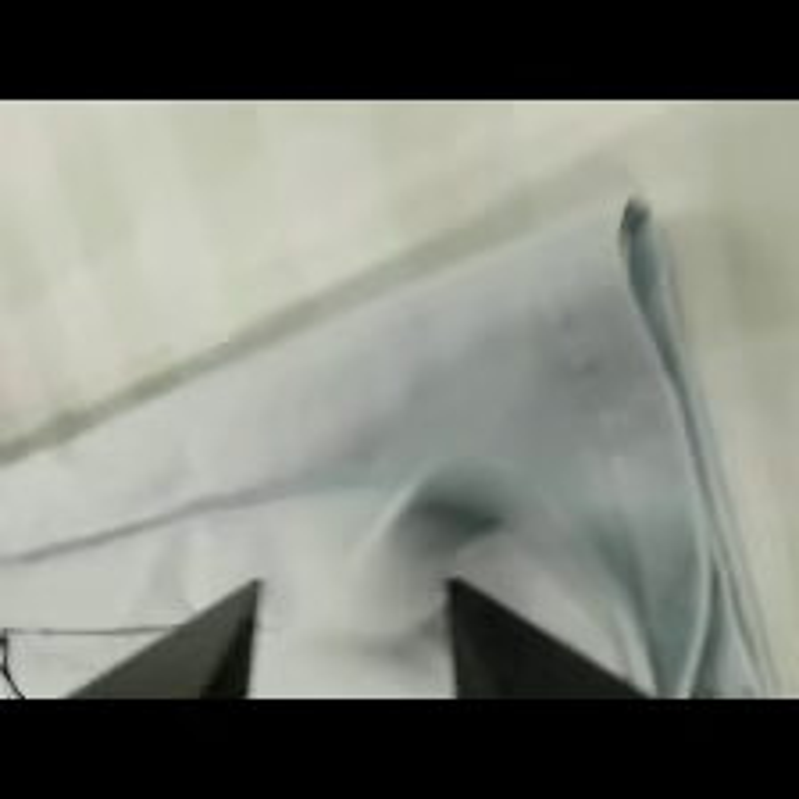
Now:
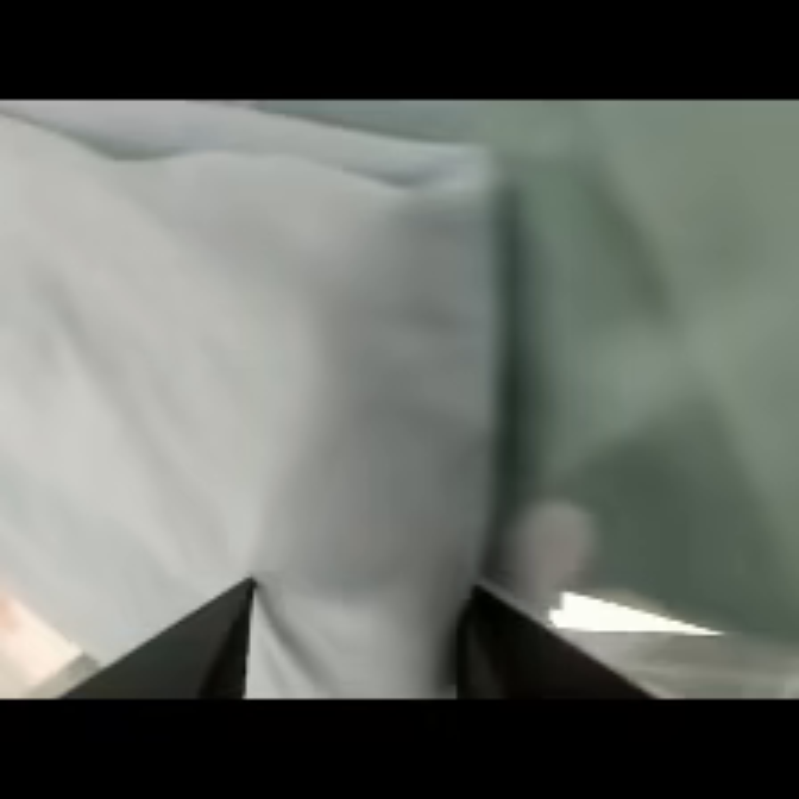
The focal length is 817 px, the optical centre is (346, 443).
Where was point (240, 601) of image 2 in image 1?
on the gripper
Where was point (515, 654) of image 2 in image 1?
on the gripper
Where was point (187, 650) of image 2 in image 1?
on the gripper
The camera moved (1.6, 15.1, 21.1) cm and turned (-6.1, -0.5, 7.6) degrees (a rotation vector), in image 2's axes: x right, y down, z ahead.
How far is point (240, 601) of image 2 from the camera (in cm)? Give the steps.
Match in image 1: it moves with the camera, so can't triangulate
Depth by eye ≈ 17.8 cm
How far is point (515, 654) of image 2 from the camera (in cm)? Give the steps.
Match in image 1: it moves with the camera, so can't triangulate
Depth by eye ≈ 15.1 cm
